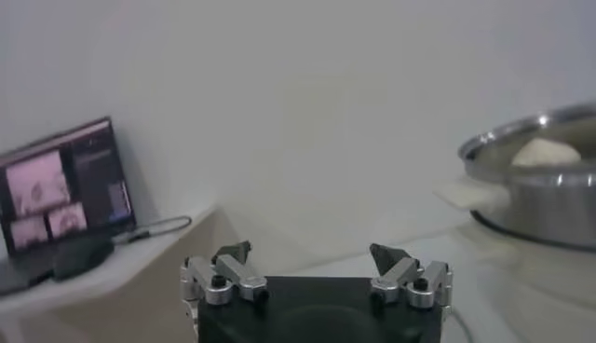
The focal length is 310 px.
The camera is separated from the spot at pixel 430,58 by 0.610 m.
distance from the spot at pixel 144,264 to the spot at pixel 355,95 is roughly 0.489 m
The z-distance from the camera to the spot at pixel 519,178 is 0.268 m.
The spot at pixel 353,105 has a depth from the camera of 0.642 m.
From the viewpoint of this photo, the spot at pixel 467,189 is 0.320 m away.
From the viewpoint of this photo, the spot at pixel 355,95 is 0.639 m away.
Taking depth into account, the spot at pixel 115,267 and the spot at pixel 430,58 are 0.656 m apart.
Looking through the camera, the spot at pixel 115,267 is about 0.415 m away.
